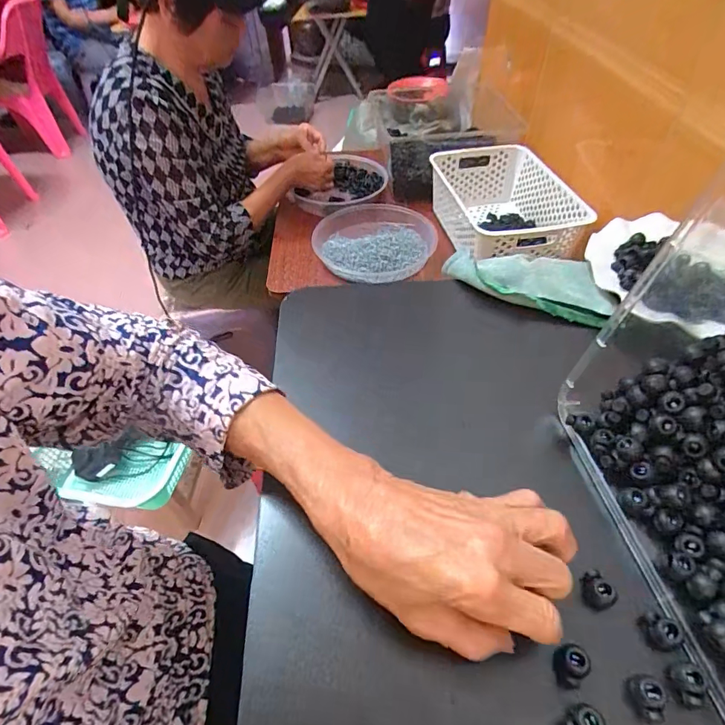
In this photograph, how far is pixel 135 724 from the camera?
28.1 cm

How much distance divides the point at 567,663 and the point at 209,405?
0.839ft

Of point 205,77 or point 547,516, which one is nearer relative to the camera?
point 547,516

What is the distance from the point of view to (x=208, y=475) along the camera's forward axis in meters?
1.072

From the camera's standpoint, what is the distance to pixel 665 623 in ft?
0.786

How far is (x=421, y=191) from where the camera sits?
1.021 meters

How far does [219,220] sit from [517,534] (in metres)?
0.835

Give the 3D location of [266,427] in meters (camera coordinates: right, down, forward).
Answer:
(-0.062, 0.042, 0.279)

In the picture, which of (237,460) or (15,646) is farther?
(237,460)

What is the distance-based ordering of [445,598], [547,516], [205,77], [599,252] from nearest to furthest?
1. [445,598]
2. [547,516]
3. [599,252]
4. [205,77]

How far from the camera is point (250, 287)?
111.2cm

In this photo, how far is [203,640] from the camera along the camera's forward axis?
36.3cm

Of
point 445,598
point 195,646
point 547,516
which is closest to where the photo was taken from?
point 445,598

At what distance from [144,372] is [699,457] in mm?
369

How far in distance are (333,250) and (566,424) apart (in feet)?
2.102

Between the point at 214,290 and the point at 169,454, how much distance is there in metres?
0.431

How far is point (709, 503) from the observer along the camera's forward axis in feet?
0.864

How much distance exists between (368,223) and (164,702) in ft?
2.819

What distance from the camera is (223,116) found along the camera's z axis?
947 mm

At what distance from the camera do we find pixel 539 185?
0.871 metres

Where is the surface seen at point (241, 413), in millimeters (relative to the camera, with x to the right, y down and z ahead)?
(-79, 33, 284)

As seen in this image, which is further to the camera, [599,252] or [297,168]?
[297,168]

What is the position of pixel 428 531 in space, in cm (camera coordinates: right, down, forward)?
(3.3, 8.5, 21.6)
